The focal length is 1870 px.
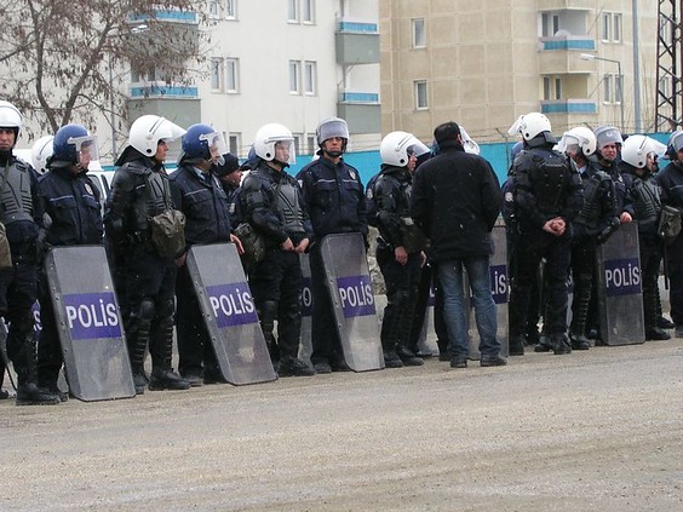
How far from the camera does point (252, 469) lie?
978cm

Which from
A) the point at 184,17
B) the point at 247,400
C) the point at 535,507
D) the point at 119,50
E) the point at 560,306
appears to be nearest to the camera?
the point at 535,507

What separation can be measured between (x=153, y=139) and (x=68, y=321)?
68.5 inches

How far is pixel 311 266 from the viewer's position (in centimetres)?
1641

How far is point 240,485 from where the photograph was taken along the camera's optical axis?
30.3ft

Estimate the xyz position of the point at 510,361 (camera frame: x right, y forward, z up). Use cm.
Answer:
(150, 1659, -94)

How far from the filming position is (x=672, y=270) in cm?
1937

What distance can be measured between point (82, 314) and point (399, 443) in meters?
4.06

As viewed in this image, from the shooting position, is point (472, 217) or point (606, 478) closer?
point (606, 478)

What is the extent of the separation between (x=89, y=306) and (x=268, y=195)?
2.45 m

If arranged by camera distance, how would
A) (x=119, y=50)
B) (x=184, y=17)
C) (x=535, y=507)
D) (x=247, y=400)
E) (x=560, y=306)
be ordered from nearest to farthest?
1. (x=535, y=507)
2. (x=247, y=400)
3. (x=560, y=306)
4. (x=119, y=50)
5. (x=184, y=17)

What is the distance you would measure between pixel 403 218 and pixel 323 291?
1020 mm

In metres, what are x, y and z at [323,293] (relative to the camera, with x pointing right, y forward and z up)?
(-0.15, 16.23, -0.33)

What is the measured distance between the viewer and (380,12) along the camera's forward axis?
263 ft

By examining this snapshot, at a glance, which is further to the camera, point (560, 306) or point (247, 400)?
point (560, 306)

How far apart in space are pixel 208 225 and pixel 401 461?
5.73 metres

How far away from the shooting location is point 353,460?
10011 mm

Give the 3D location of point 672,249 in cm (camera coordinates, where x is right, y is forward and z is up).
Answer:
(342, 1936, 6)

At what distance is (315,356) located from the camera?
53.7ft

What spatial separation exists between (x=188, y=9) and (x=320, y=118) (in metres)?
29.7

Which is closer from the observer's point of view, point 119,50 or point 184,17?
point 119,50

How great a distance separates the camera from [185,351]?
618 inches

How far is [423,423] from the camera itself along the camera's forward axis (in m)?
11.7
